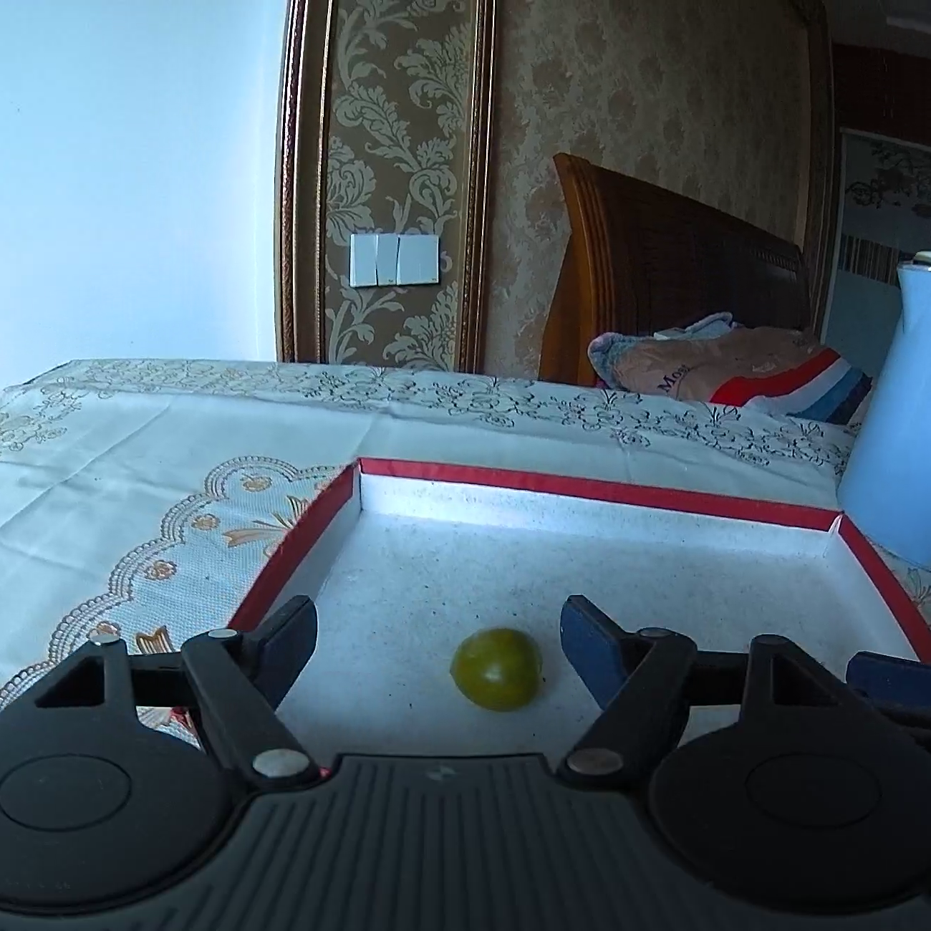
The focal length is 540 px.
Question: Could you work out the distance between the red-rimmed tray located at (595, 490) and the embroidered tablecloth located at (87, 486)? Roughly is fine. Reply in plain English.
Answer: It's about 340 millimeters.

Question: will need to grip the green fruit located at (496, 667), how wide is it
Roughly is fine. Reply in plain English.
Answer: Probably around 34 millimeters.

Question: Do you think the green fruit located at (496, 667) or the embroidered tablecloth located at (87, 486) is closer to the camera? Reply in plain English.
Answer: The green fruit is closer.

